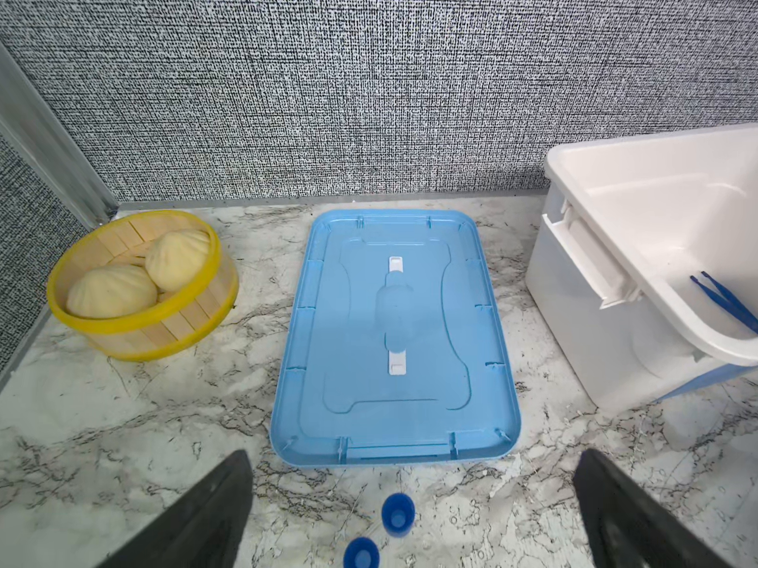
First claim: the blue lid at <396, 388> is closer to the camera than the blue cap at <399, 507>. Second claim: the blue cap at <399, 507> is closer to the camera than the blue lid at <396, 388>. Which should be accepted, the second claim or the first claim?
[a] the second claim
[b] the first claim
[a]
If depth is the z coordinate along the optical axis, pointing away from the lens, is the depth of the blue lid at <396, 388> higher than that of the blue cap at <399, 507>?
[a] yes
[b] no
[a]
